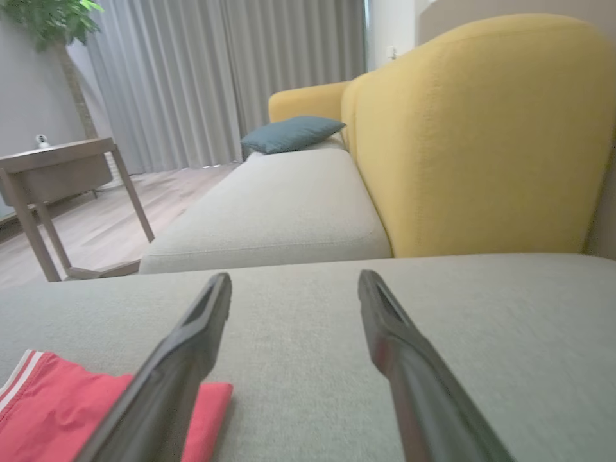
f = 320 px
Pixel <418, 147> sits 53cm from the camera.
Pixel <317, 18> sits 333cm from the camera.
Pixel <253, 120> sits 370cm from the camera.
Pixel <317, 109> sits 277cm from the camera.
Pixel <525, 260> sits 44cm from the camera.
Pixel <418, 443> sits 6cm from the camera.
